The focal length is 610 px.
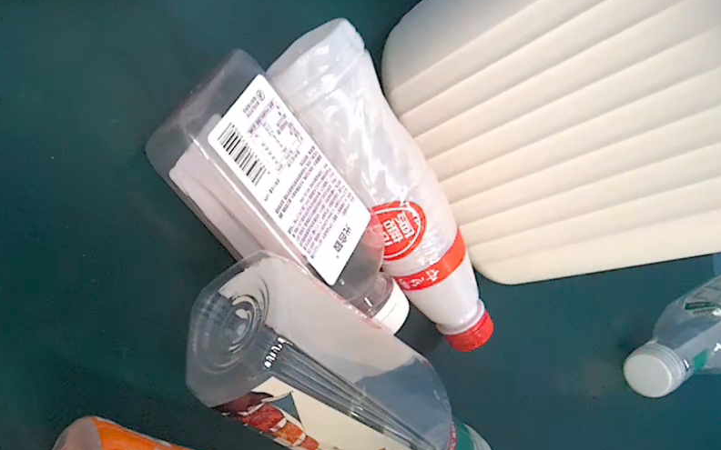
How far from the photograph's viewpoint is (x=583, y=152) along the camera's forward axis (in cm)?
37.8

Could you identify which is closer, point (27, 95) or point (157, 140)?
point (27, 95)

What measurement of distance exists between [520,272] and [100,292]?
0.296 m

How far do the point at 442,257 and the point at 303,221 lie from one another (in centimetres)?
10.0

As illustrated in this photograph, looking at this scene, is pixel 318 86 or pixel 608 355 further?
pixel 608 355

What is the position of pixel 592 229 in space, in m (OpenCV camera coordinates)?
(0.128, 0.006, 0.403)

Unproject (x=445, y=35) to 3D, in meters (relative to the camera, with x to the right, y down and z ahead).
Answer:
(0.044, -0.102, 0.398)

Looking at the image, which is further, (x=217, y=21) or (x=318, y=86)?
(x=217, y=21)

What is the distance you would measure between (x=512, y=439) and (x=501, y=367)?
4.8cm

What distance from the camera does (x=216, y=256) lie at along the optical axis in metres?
0.309

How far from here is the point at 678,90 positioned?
1.112 ft

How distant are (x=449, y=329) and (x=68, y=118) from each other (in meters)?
0.249

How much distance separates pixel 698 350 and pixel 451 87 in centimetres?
35.0

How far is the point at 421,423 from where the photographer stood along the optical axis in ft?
0.969

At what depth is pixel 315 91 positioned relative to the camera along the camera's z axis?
1.028ft

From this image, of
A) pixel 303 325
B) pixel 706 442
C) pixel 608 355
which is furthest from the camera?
pixel 706 442

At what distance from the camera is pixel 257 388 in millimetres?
234

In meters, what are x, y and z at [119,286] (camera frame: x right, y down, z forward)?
(-0.112, 0.027, 0.264)

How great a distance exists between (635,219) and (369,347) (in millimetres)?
186

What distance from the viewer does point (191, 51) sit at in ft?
1.074

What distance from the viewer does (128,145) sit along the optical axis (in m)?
0.285

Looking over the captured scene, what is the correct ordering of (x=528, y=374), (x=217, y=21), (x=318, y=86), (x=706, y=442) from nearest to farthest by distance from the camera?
(x=318, y=86) → (x=217, y=21) → (x=528, y=374) → (x=706, y=442)

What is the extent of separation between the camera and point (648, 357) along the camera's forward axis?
1.887 ft
